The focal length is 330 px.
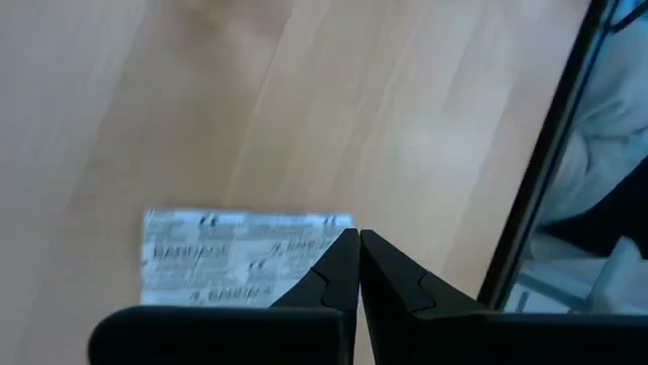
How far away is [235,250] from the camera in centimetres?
13.6

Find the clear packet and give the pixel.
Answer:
(238, 258)

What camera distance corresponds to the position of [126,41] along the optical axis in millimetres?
107

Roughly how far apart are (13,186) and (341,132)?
0.118m

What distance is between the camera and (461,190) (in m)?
0.197

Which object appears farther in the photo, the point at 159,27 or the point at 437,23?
the point at 437,23

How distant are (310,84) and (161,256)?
91 millimetres

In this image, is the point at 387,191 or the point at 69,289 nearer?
the point at 69,289

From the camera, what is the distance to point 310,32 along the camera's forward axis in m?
0.135

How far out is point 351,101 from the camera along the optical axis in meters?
0.151

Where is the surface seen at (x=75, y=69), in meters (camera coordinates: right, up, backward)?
(-0.080, 0.037, -0.102)

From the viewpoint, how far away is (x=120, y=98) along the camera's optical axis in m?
0.109

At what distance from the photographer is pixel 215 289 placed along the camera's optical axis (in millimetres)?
135

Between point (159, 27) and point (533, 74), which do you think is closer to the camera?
point (159, 27)

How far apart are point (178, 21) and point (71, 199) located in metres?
0.070

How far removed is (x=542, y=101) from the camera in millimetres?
219

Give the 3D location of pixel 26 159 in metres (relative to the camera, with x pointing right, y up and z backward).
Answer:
(-0.093, 0.008, -0.101)

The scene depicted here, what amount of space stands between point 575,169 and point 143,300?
0.653 m
